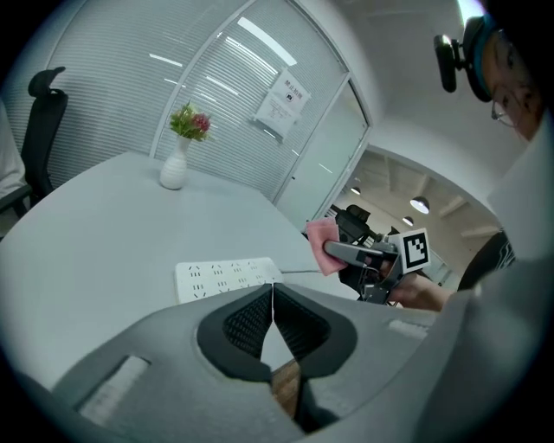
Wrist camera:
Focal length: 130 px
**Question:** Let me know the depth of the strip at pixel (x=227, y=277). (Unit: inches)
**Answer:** Maybe 8.9 inches.

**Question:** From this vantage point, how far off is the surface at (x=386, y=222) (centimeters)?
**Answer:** Roughly 374.3 centimeters.

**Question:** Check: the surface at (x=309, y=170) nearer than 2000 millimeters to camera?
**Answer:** yes

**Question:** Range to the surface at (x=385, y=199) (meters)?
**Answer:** Maybe 3.678 meters.

